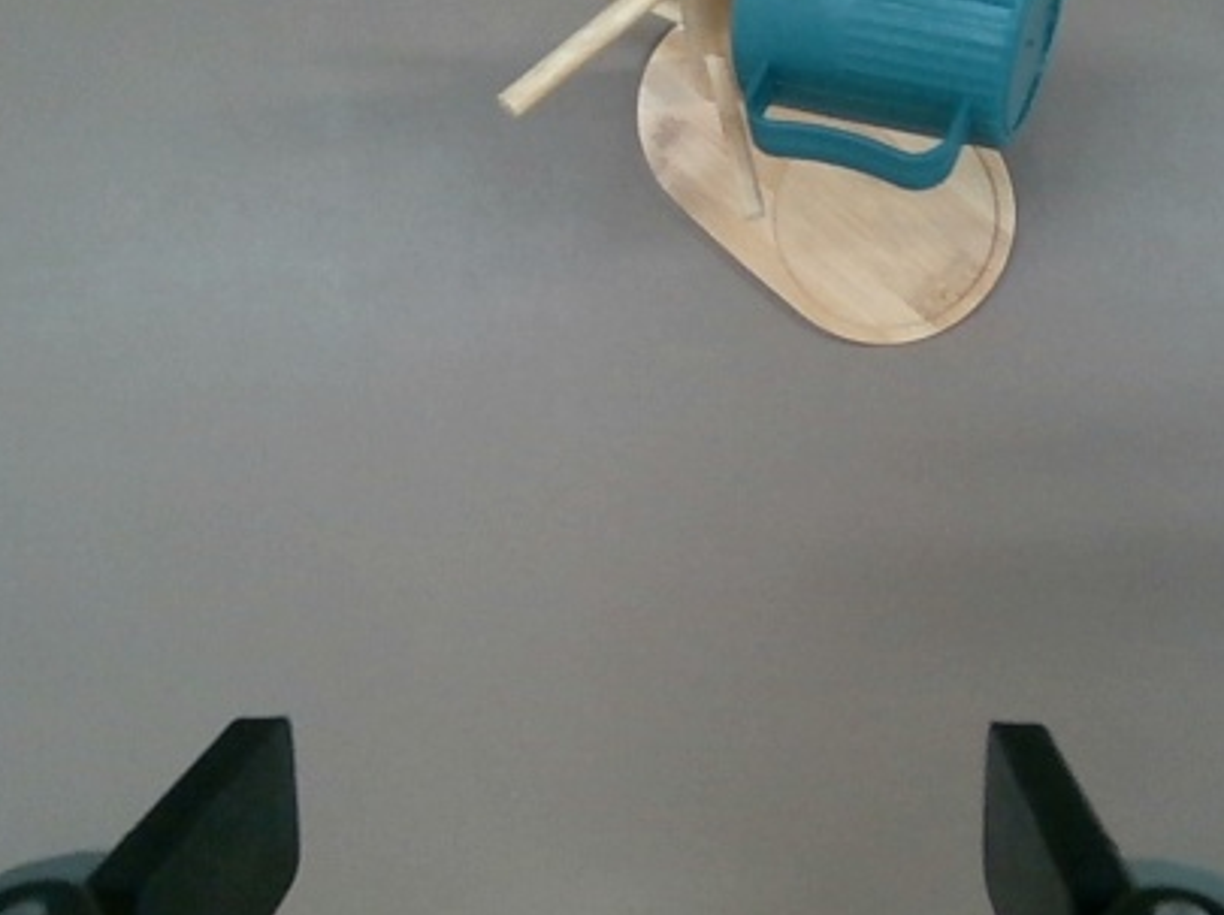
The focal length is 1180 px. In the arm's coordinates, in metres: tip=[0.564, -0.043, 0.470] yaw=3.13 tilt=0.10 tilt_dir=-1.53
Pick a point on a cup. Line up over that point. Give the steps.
Cup: pixel (896, 13)
Spot straight below the gripper: (702, 473)
Offset right in the image ≈ 0.070 m
Offset up in the image ≈ 0.172 m
Image right, in the arm's axes = (cos(yaw), sin(yaw)) = (cos(3.13), sin(3.13)) = (-1.000, 0.012)
Image up, in the arm's axes = (-sin(yaw), cos(yaw)) = (-0.012, -1.000)
Move = offset right · image right + offset up · image up = 0.070 · (-1.000, 0.012) + 0.172 · (-0.012, -1.000) = (-0.072, -0.171) m
New position = tip + move = (0.564, -0.043) + (-0.072, -0.171) = (0.492, -0.214) m
Distance to move = √((-0.072)² + (-0.171)²) = 0.186 m
Lined up already (within 0.02 m)? 0.186 ≥ 0.02, so no
